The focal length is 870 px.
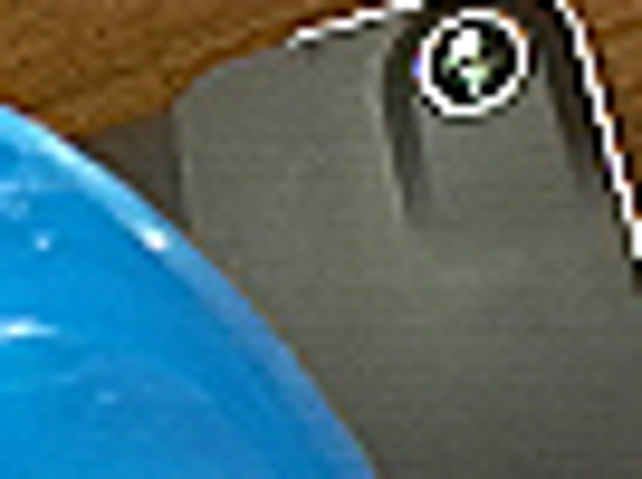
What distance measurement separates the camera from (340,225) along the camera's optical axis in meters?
0.483

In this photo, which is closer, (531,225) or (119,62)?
(531,225)

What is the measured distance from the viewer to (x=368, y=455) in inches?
17.40

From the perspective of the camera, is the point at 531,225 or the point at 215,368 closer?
the point at 215,368

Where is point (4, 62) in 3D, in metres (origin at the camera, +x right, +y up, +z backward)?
(-0.288, 0.162, -0.781)

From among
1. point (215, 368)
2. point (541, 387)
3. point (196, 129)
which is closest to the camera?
point (215, 368)

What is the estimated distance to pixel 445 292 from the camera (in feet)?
1.479

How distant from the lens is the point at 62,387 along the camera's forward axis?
0.170 m

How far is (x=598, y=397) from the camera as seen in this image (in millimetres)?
412

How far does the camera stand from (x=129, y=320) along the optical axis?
0.501ft

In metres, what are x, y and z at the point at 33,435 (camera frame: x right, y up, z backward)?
(-0.059, -0.040, -0.171)

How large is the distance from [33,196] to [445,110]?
373 millimetres

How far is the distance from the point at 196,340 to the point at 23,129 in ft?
0.161

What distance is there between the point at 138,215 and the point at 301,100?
411 mm

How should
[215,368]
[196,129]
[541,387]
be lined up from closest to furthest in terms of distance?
[215,368] < [541,387] < [196,129]

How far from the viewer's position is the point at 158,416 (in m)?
0.165

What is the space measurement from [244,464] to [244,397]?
1.6 centimetres

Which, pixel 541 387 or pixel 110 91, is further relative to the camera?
pixel 110 91

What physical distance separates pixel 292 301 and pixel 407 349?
0.237 ft

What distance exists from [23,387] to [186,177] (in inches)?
14.94

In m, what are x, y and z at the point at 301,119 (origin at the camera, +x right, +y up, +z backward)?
(-0.012, 0.069, -0.511)

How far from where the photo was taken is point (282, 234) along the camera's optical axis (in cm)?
49.5

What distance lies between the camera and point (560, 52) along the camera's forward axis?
47.5cm
